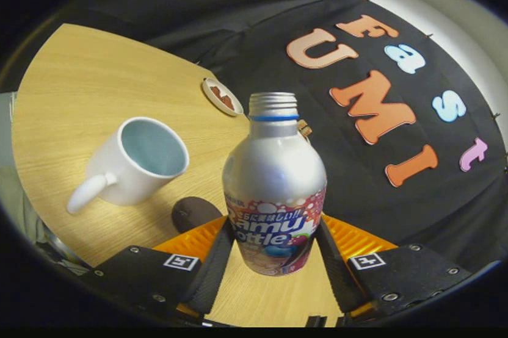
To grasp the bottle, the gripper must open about 6.4 centimetres.
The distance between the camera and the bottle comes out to 10.3 centimetres.
